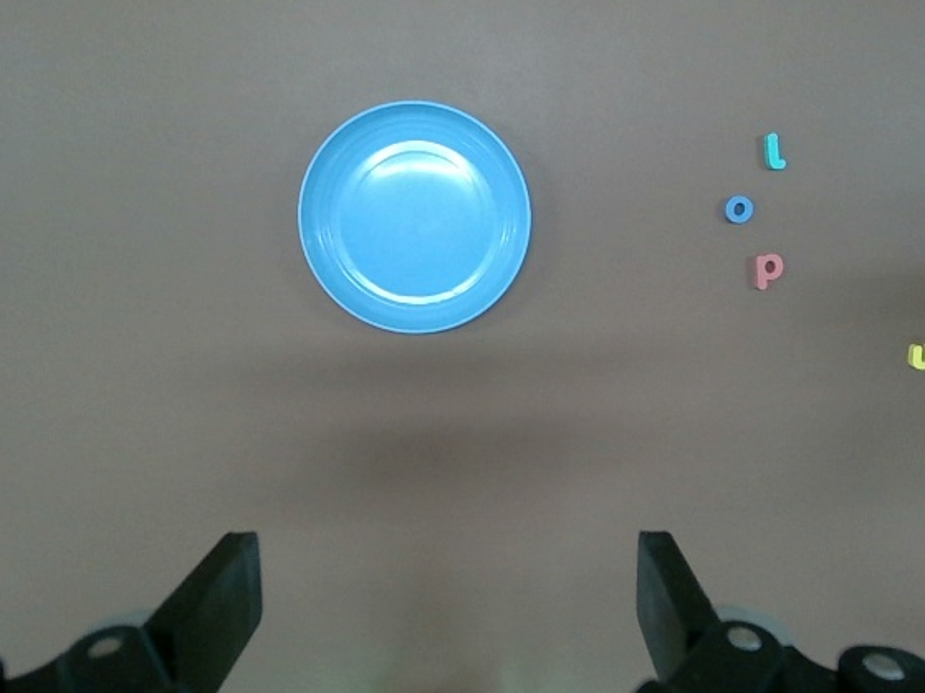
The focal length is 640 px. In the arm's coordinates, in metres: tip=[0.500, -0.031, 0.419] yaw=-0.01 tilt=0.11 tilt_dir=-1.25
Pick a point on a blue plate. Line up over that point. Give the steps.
Blue plate: pixel (414, 204)
Where the gripper would land: (462, 284)
Gap right in the picture ≈ -0.040 m
Gap up in the picture ≈ 0.072 m
Picture right, in the arm's axes = (cos(yaw), sin(yaw)) = (cos(-0.01), sin(-0.01)) = (1.000, -0.010)
Picture up, in the arm's axes = (-sin(yaw), cos(yaw)) = (0.010, 1.000)
Move = gap right × picture right + gap up × picture up = -0.040 × (1.000, -0.010) + 0.072 × (0.010, 1.000) = (-0.039, 0.072) m
Target = tip + move = (0.500, -0.031) + (-0.039, 0.072) = (0.461, 0.041) m
Distance to move = √((-0.039)² + 0.072²) = 0.082 m
Already lined up (within 0.02 m)? 0.082 ≥ 0.02, so no
